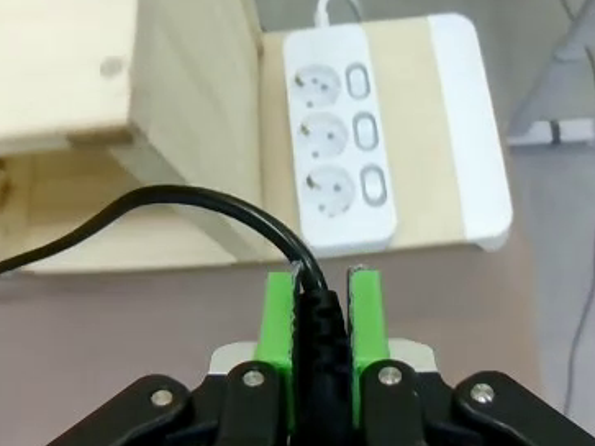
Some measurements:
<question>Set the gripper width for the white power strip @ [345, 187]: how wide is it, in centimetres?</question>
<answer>6.9 cm.</answer>
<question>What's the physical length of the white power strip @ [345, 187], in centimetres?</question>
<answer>18.0 cm.</answer>
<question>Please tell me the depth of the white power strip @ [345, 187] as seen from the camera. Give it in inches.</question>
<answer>16.8 in.</answer>
